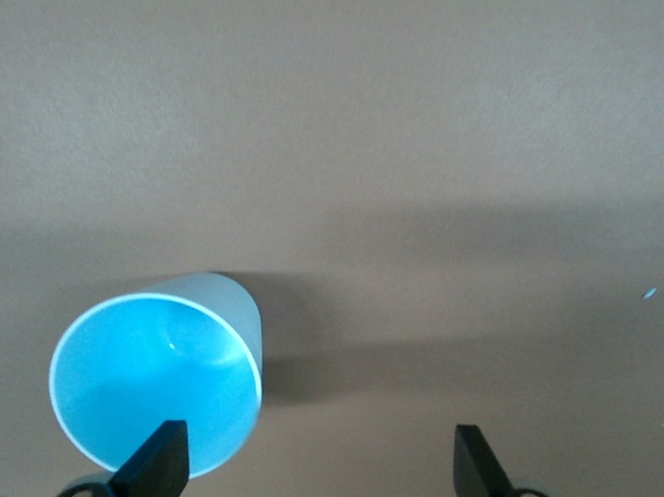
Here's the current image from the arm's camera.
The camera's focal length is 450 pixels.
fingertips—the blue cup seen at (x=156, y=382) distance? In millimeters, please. 96
